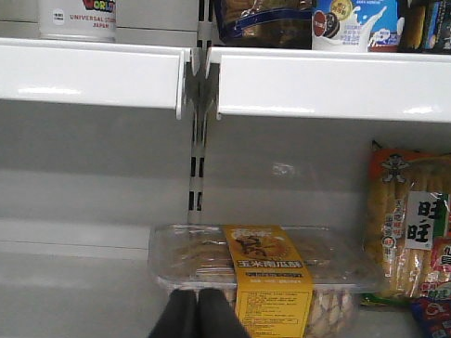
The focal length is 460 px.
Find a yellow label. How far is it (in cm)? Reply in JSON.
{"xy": [274, 292], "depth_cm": 43.3}
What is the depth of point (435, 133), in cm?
59.1
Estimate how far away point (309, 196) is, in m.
0.63
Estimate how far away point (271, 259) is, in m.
0.47
